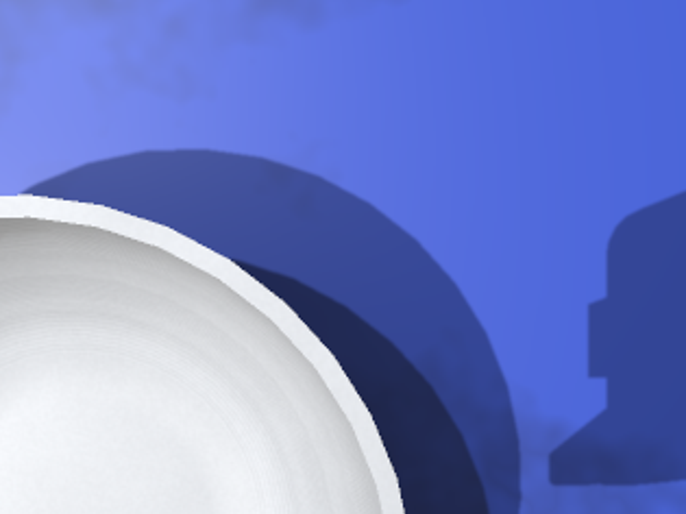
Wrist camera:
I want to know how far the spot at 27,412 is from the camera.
17.4 centimetres
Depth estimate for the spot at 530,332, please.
17.1 centimetres
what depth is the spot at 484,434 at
17.3 centimetres
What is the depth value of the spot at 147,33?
17.2 centimetres
